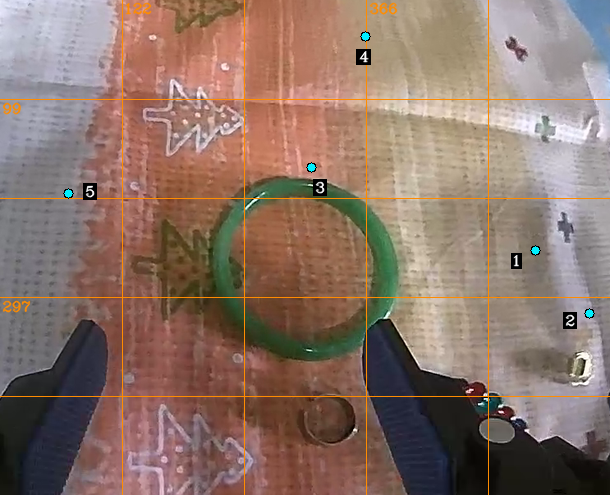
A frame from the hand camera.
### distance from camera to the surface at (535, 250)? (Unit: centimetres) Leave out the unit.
23.2

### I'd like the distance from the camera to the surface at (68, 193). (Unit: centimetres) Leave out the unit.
17.4

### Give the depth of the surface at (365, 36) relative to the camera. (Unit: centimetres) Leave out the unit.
24.4

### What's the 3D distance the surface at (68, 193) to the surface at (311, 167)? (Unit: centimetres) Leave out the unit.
10.0

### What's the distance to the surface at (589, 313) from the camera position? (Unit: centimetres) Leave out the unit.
23.2

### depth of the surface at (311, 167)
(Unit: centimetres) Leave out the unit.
21.1

